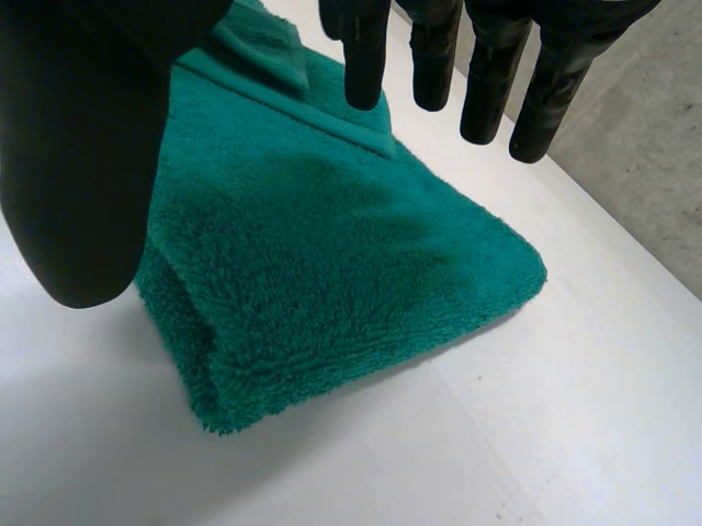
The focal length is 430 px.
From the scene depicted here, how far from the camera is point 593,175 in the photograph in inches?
24.48

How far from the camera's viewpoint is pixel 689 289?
1.848 ft

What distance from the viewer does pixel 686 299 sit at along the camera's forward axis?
0.528m

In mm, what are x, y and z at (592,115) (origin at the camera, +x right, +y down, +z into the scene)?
(351, -206, 613)

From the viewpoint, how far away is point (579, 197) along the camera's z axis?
1.919 feet

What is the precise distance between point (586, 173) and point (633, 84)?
0.415 ft

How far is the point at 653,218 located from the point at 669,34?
233 millimetres

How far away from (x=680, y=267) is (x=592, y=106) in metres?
0.251

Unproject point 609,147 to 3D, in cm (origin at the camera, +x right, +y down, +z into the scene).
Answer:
(37.0, -15.8, 60.4)

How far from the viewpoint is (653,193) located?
1.892 feet

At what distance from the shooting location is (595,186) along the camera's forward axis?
0.623 meters

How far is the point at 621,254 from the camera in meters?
0.525

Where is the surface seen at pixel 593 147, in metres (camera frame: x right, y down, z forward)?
(0.355, -0.162, 0.617)

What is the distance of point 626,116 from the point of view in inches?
23.05

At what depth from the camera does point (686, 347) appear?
433 millimetres
